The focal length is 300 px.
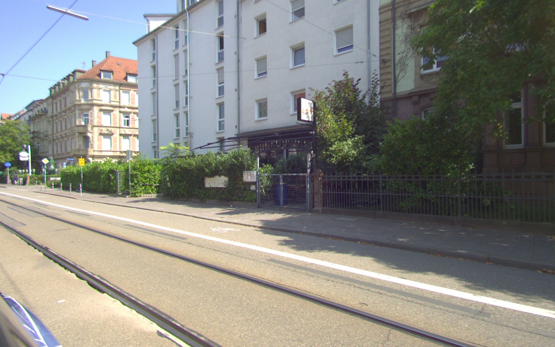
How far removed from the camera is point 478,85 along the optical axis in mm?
6688

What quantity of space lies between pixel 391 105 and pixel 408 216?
605 centimetres

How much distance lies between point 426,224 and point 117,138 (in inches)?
1922

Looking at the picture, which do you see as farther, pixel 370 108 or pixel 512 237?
pixel 370 108

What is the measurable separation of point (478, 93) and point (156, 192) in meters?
20.1

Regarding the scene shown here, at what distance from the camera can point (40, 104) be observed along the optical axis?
2377 inches

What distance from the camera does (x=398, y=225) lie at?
879 cm

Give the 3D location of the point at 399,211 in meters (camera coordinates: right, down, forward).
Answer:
(4.04, 1.23, 10.12)

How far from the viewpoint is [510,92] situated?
642cm

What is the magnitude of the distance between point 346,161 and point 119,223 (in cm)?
794

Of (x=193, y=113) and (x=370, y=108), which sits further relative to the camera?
(x=193, y=113)

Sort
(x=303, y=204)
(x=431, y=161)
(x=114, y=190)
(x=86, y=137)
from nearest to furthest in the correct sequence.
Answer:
(x=431, y=161)
(x=303, y=204)
(x=114, y=190)
(x=86, y=137)

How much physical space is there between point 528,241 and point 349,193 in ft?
16.2

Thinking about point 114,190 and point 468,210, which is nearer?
point 468,210

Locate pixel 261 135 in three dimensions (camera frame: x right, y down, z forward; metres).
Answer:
(-1.04, -2.39, 19.75)

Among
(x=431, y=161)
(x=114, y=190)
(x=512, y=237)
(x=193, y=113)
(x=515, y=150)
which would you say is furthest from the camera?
(x=193, y=113)

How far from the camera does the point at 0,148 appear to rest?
177ft

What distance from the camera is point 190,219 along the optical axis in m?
11.4

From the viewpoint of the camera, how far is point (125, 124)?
53850 millimetres

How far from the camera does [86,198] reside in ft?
73.4

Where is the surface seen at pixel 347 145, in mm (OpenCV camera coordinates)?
(2619, -1024, 11458)

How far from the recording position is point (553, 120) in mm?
8307

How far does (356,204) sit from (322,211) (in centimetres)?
218
